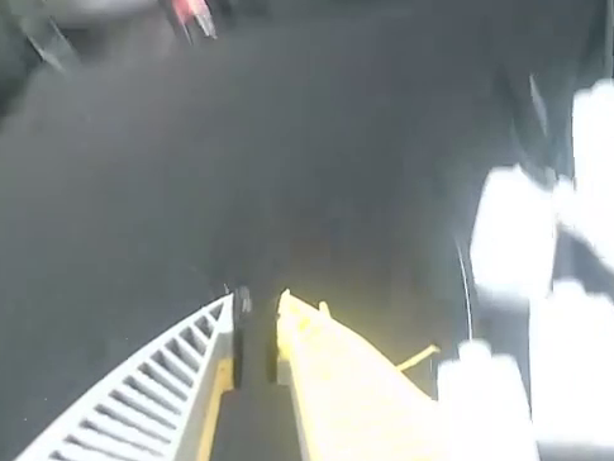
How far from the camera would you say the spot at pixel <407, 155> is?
328 mm
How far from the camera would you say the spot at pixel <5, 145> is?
563 mm
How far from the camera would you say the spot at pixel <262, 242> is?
329 mm
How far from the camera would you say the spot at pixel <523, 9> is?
378 mm
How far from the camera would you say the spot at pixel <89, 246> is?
394 mm
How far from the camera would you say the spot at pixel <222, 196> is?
373 mm
